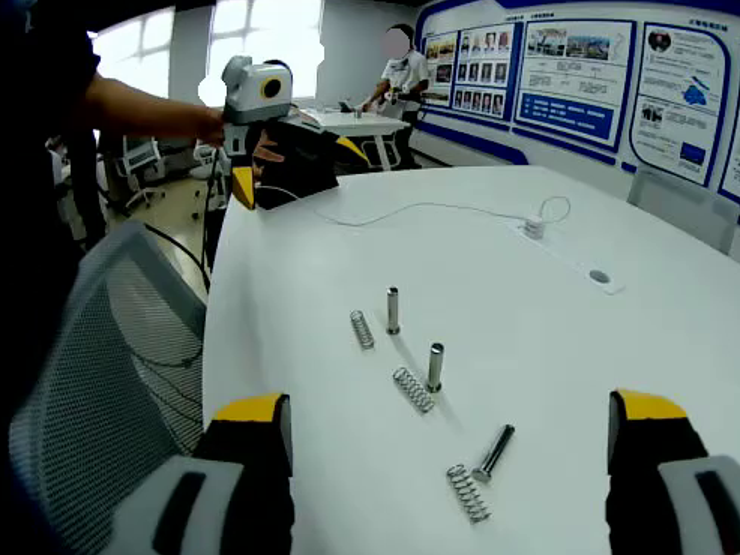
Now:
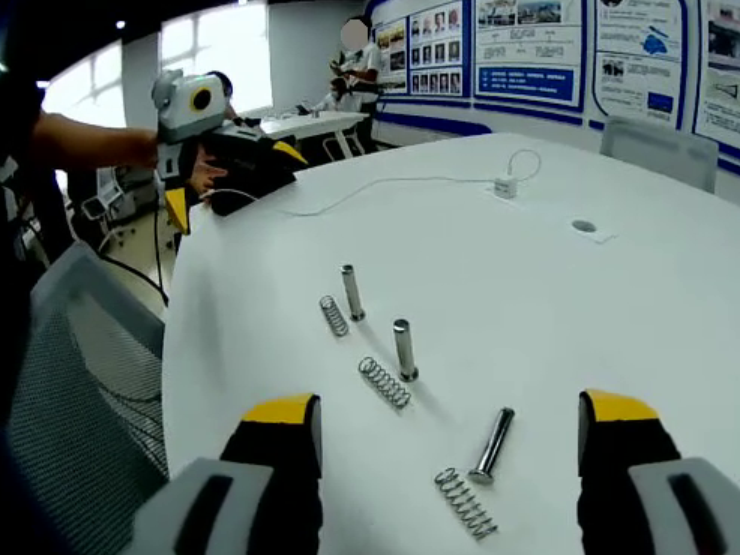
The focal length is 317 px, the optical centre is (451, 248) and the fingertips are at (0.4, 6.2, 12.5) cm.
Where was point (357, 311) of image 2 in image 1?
[394, 326]
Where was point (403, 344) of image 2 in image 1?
[434, 362]
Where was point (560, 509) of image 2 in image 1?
[547, 510]
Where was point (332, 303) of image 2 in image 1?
[361, 317]
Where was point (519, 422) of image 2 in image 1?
[516, 437]
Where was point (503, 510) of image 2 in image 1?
[496, 504]
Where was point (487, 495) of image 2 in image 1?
[485, 490]
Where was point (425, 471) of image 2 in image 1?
[439, 465]
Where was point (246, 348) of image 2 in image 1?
[286, 346]
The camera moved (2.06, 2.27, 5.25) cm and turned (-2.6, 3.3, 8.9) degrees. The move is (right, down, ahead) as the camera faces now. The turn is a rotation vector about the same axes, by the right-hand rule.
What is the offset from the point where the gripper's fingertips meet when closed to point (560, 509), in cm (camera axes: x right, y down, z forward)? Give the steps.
In image 1: (547, 510)
Lens distortion: too large to triangulate
Estimated depth ≈ 13.7 cm
Right of the camera ≈ 6.7 cm
Down from the camera ≈ 16.2 cm
From the fingertips = (right, down, depth) - fingertips = (6.7, 16.2, 13.7) - (0.4, 6.2, 12.5) = (6.3, 10.0, 1.2) cm
If I closed now, would that point be between the fingertips? no
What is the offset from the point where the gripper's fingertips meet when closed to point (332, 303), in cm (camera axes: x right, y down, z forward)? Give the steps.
In image 1: (361, 317)
Lens distortion: too large to triangulate
Estimated depth ≈ 30.7 cm
Right of the camera ≈ -12.3 cm
Down from the camera ≈ 5.7 cm
From the fingertips = (right, down, depth) - fingertips = (-12.3, 5.7, 30.7) - (0.4, 6.2, 12.5) = (-12.7, -0.5, 18.2) cm
If I closed now, would that point be between the fingertips? no
